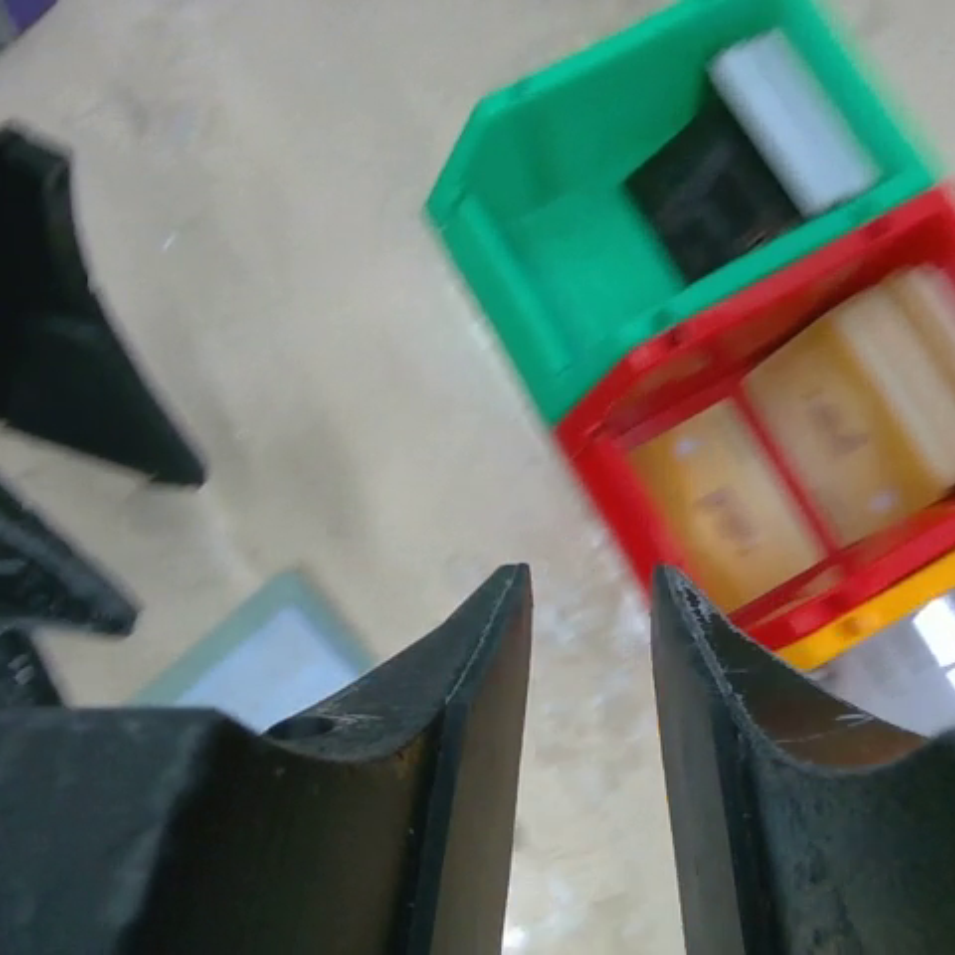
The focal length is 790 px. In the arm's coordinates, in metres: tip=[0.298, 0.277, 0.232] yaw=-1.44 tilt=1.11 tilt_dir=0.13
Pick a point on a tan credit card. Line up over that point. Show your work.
Tan credit card: at (743, 532)
Going straight down, the gripper lands at: (594, 637)
Error right in the image ≈ 0.068 m
Error up in the image ≈ 0.047 m
Image right, in the arm's axes = (cos(yaw), sin(yaw)) = (cos(-1.44), sin(-1.44)) = (0.130, -0.991)
Image up, in the arm's axes = (-sin(yaw), cos(yaw)) = (0.991, 0.130)
Move = error right × image right + error up × image up = 0.068 × (0.130, -0.991) + 0.047 × (0.991, 0.130) = (0.055, -0.061) m
New position = tip + move = (0.298, 0.277) + (0.055, -0.061) = (0.353, 0.216) m
Length of the move = √(0.055² + (-0.061)²) = 0.082 m
Lined up already (within 0.02 m)? 0.082 ≥ 0.02, so no
